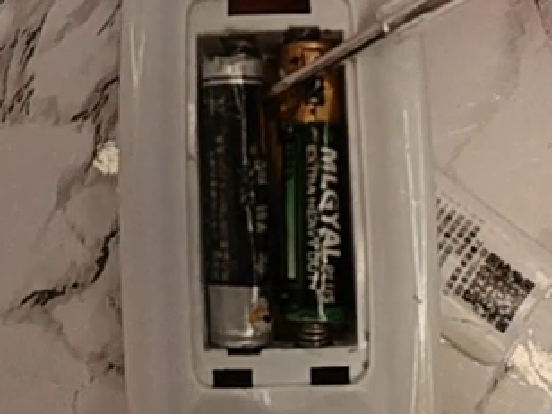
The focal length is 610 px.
need distance the spot at pixel (251, 380) to the spot at pixel (434, 81)
A) 1 in
B) 6 in
C) 3 in
Answer:
C)
The spot at pixel (4, 305) — depth?
A) 5 in
B) 2 in
Answer:
A)
Tell me the distance from the viewpoint to the spot at pixel (242, 6).
A) 3 in
B) 2 in
Answer:
A)
